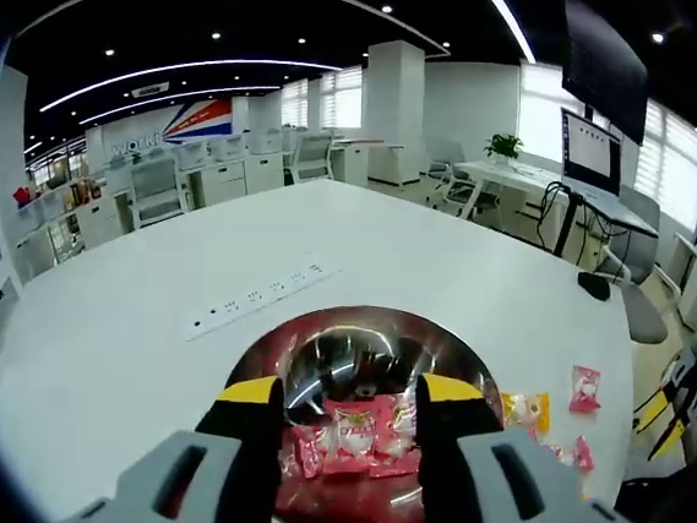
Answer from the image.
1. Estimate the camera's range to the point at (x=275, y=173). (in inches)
About 89.8 inches from the camera.
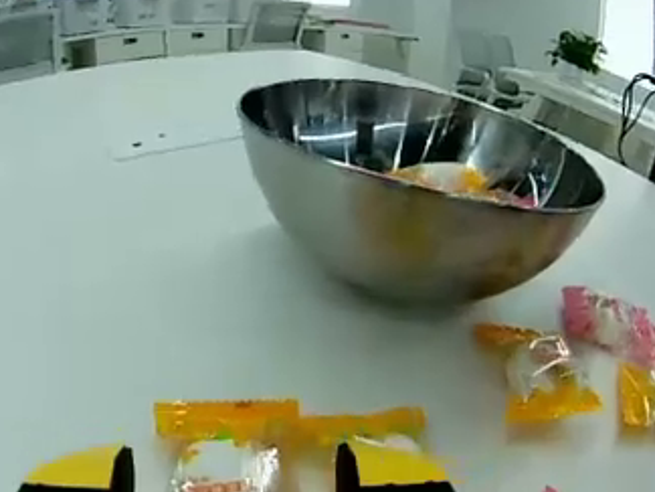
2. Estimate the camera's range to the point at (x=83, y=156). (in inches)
About 13.7 inches from the camera.
